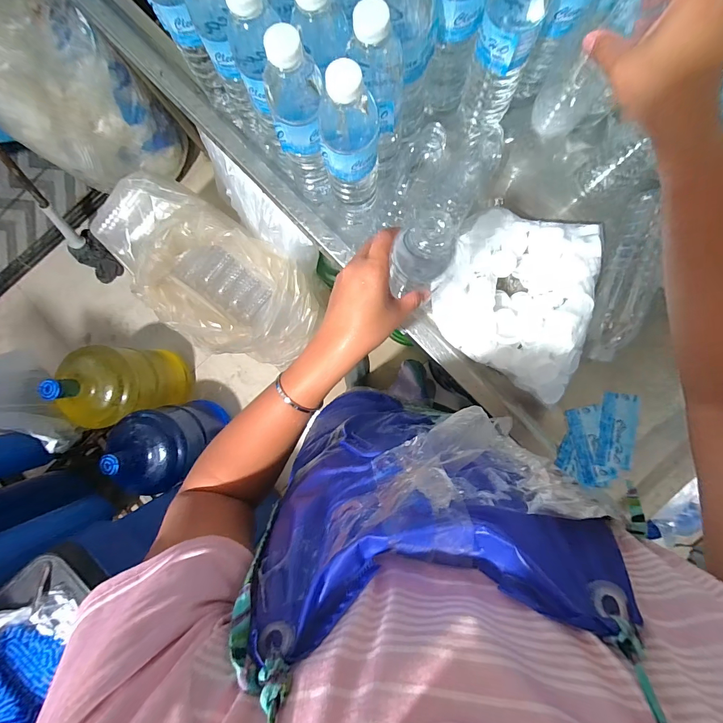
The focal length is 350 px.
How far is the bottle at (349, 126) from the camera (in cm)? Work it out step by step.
Edge pixels: (349, 58), (349, 213)
Real size ≈ 17.1 cm
Size in pixels = 213 − 58 = 155 px
Distance = focal length × real size / size in pixels = 350 × 17.1 / 155 = 38.6 cm
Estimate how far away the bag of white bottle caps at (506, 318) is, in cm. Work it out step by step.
Edge pixels: (593, 224), (544, 404)
Real size ≈ 24.0 cm
Size in pixels = √((593 − 544)² + (404 − 224)²) = 187 px
Distance = focal length × real size / size in pixels = 350 × 24.0 / 187 = 44.9 cm
